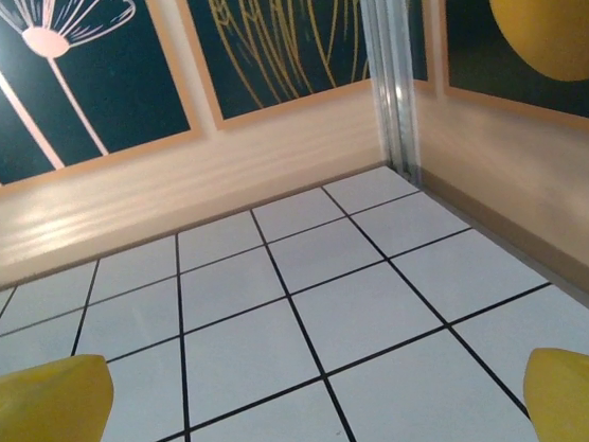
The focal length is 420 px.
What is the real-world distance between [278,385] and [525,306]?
0.637ft

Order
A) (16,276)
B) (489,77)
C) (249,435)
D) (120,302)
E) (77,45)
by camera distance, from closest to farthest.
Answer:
(249,435), (489,77), (120,302), (77,45), (16,276)

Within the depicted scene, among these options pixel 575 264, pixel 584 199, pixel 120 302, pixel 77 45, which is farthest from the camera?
pixel 77 45

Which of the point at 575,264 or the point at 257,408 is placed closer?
the point at 257,408

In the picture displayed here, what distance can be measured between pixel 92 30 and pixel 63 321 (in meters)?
0.316

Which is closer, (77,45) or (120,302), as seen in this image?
(120,302)

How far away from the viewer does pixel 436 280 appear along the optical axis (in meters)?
0.357

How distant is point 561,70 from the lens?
32.6cm

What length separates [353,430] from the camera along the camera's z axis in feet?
0.842

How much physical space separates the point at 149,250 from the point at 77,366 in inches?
17.87

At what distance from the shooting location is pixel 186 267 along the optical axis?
46.5cm

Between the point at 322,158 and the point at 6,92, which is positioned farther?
the point at 322,158

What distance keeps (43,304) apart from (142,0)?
35.4 cm

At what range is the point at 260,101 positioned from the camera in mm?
544

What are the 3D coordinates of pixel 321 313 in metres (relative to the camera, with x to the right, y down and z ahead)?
(0.023, 0.078, 0.354)

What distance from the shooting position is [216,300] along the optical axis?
40.1 centimetres

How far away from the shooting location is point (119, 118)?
508 mm

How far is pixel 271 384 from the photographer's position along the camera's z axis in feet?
0.988

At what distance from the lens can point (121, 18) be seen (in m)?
0.468

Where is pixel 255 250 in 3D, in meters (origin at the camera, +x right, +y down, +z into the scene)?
(-0.042, 0.033, 0.464)

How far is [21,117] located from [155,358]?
33.0cm

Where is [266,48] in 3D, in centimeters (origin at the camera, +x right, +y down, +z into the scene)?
(-3.5, -21.5, 52.1)

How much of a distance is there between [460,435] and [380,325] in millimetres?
101
